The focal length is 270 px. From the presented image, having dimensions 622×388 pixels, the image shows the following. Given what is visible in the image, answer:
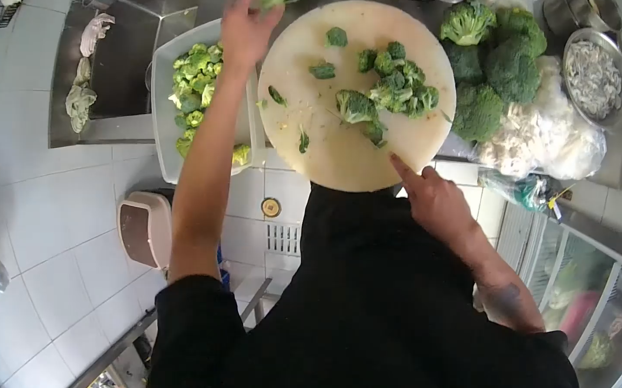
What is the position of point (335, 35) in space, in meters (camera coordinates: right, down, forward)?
(0.036, -0.265, 0.394)

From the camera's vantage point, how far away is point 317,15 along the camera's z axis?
420 millimetres

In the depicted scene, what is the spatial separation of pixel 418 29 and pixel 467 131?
22.3 cm

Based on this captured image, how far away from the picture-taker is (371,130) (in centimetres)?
43.1

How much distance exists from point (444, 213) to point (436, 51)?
0.304 metres

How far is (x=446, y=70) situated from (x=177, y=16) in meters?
1.120

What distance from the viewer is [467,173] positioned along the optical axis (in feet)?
4.157

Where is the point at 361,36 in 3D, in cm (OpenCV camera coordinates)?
(8.7, -28.7, 42.3)

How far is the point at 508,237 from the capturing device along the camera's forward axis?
1150 mm

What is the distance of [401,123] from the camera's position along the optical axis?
1.436 feet

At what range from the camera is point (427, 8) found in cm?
51.9

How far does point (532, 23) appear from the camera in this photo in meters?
0.306

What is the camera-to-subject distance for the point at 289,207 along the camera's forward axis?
1.482m

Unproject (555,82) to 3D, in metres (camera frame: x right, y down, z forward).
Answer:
(0.500, -0.228, 0.342)

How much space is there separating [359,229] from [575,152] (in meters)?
0.552

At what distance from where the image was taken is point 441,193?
33.3cm

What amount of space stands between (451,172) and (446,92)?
1062 millimetres

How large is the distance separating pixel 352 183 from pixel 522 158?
15.18 inches
